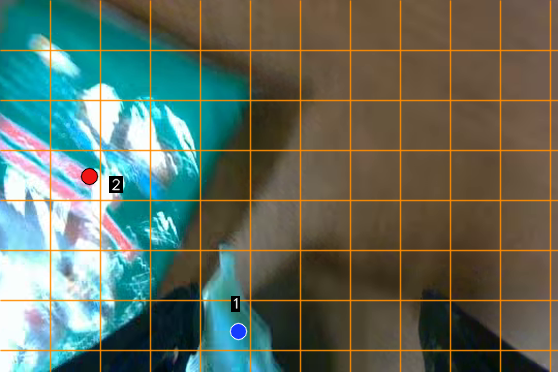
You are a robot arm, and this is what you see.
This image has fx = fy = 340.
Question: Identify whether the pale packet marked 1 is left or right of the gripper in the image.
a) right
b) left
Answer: b) left

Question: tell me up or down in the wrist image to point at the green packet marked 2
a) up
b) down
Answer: a) up

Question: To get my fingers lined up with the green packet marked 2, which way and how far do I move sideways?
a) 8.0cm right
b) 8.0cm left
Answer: b) 8.0cm left

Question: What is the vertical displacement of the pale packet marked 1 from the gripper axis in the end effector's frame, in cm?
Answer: 0.8cm down

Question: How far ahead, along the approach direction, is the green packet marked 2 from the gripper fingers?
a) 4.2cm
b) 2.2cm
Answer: a) 4.2cm

